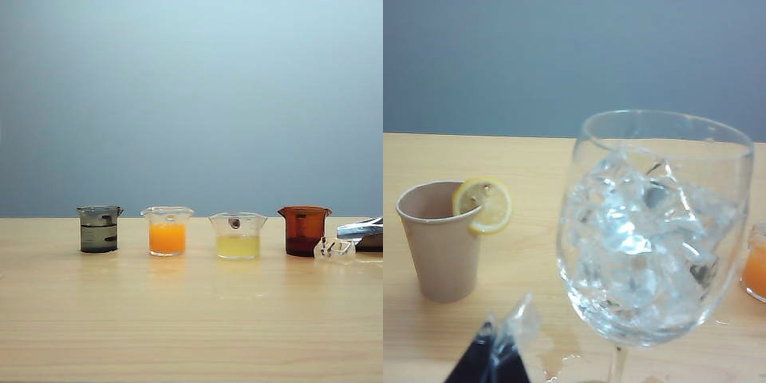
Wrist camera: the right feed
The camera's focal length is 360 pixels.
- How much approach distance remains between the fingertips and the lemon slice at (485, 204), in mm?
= 194
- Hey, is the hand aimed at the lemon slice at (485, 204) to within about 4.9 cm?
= No
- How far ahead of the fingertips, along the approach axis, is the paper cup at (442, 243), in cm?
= 17.0
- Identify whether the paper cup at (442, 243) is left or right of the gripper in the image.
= left
